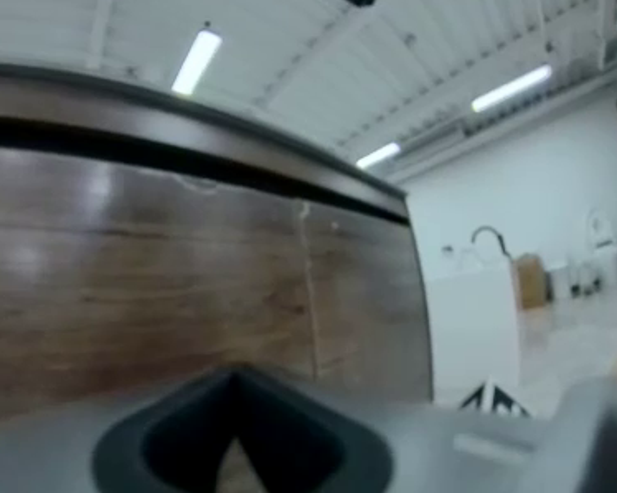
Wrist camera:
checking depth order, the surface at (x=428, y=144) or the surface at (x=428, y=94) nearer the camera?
The surface at (x=428, y=94).
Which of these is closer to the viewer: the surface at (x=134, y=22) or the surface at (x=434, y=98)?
The surface at (x=134, y=22).
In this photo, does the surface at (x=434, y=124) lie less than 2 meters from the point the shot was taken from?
Nope.
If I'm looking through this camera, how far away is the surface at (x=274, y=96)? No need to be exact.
Roughly 2.5 meters.
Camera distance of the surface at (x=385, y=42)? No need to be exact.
Roughly 2.2 meters.
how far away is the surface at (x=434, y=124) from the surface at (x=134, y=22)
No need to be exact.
Roughly 4.2 meters.
